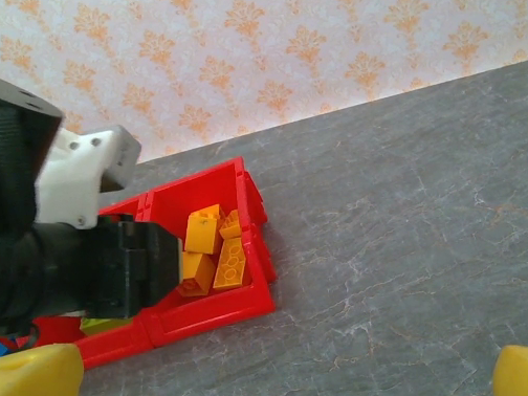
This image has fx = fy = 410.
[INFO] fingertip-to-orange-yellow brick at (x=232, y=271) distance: 33.3 cm
